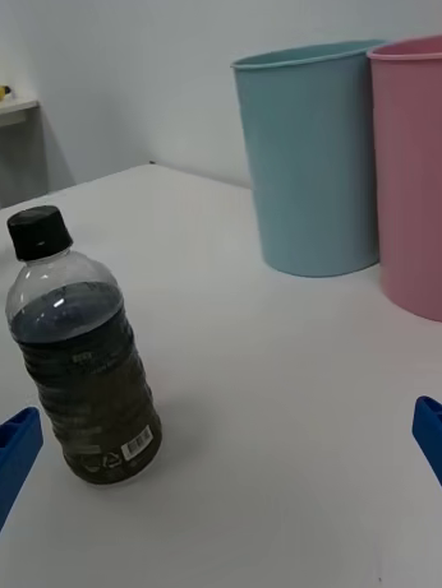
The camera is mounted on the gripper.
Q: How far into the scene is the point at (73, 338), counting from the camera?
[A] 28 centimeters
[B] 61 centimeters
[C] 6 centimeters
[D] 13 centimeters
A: [A]
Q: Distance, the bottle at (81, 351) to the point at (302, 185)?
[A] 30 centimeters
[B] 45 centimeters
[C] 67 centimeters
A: [A]
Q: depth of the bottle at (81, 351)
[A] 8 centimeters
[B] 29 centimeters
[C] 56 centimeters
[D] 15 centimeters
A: [B]
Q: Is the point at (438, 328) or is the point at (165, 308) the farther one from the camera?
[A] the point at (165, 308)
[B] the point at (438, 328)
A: [A]
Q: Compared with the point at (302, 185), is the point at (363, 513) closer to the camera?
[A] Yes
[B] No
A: [A]
